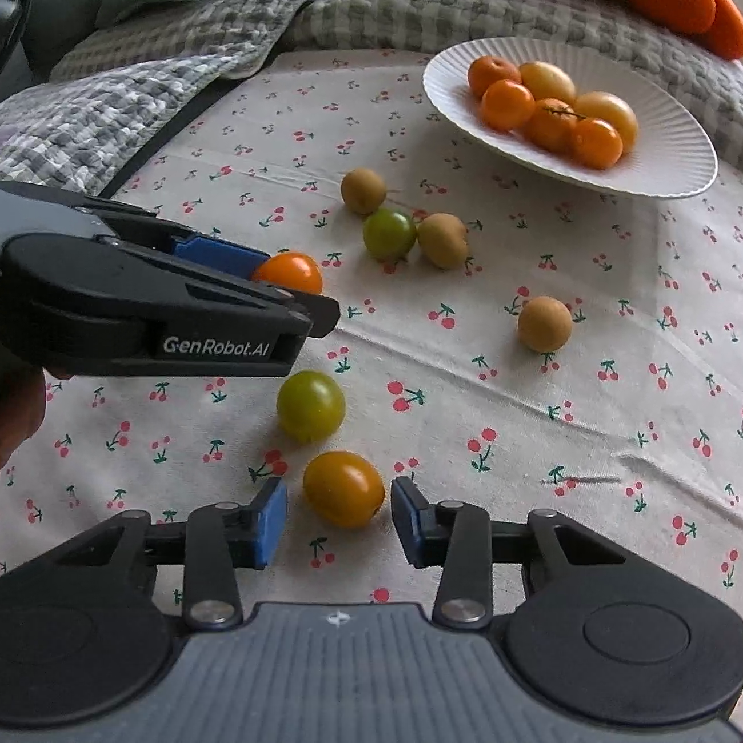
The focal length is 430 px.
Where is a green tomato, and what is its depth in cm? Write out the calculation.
Position in the image: (310, 400)
Edge pixels: (311, 370), (311, 441)
Size in the image = 441 − 370 = 71 px
Actual size ≈ 2.9 cm
Distance from the camera = focal length × actual size / size in the image = 430 × 2.9 / 71 = 17.6 cm
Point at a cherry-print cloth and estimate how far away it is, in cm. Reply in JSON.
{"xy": [655, 429], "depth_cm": 15.6}
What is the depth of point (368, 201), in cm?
22.1
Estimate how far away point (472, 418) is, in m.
0.176
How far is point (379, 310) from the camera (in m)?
0.205
